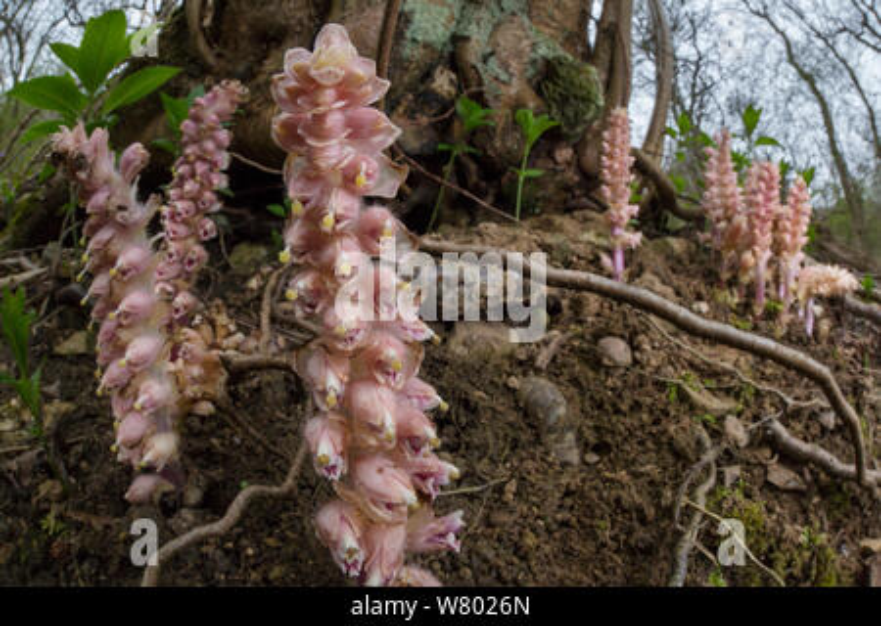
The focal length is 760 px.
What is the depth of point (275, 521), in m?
0.297
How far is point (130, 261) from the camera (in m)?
0.283
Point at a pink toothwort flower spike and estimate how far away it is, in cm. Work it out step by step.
Position in the image: (355, 306)
Edges: (324, 28), (386, 583)
Size in the image = √((386 − 324)² + (583 − 28)²) = 558 px
Actual size ≈ 17.0 cm
Depth = focal length × actual size ÷ size in the image = 760 × 17.0 ÷ 558 = 23.2 cm
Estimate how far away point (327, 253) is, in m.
0.229
